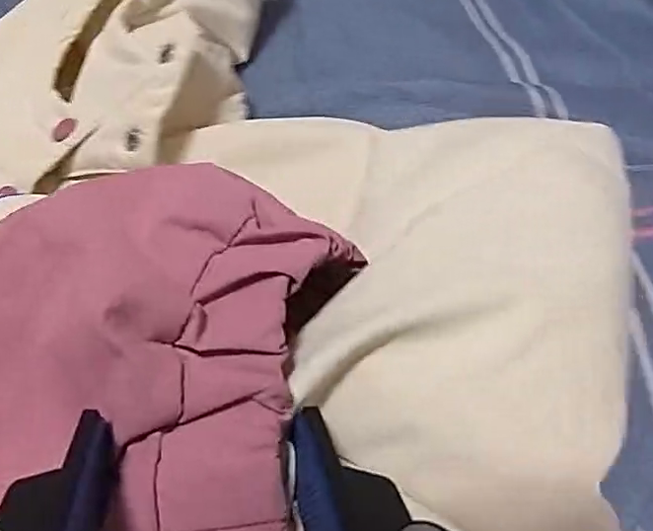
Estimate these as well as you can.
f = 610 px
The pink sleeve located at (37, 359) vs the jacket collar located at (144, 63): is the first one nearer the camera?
yep
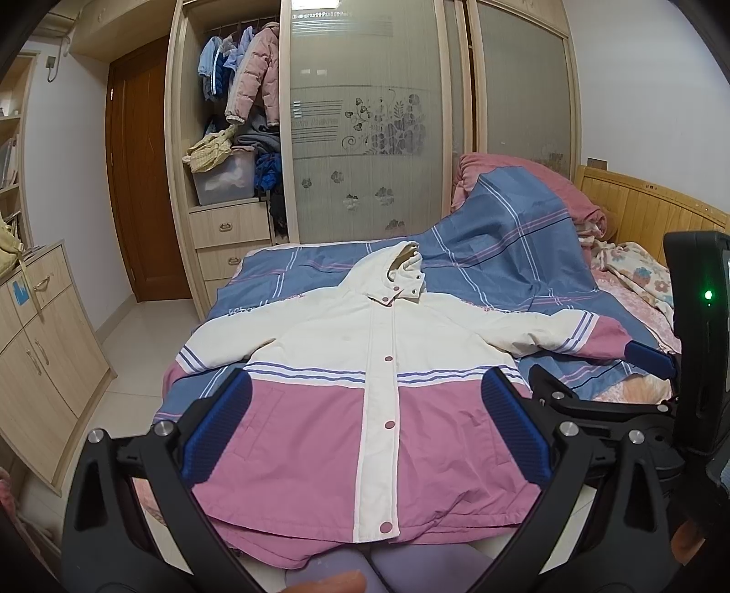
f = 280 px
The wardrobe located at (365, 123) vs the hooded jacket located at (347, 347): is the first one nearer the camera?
nope
